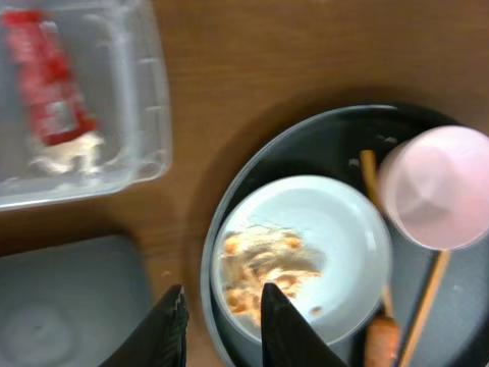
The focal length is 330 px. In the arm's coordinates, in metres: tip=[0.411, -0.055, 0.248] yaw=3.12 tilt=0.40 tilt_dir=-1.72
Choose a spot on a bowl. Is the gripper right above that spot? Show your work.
Bowl: pixel (444, 176)
Where the gripper would land: (212, 200)
Gap right in the image ≈ 0.253 m
Gap up in the image ≈ 0.028 m
Image right, in the arm's axes = (cos(yaw), sin(yaw)) = (cos(3.12), sin(3.12)) = (-1.000, 0.022)
Image up, in the arm's axes = (-sin(yaw), cos(yaw)) = (-0.022, -1.000)
Move = gap right × image right + gap up × image up = 0.253 × (-1.000, 0.022) + 0.028 × (-0.022, -1.000) = (-0.254, -0.022) m
Goal = tip + move = (0.411, -0.055) + (-0.254, -0.022) = (0.157, -0.077) m
Distance to move = √((-0.254)² + (-0.022)²) = 0.255 m
Lined up (within 0.02 m)? 0.255 ≥ 0.02, so no
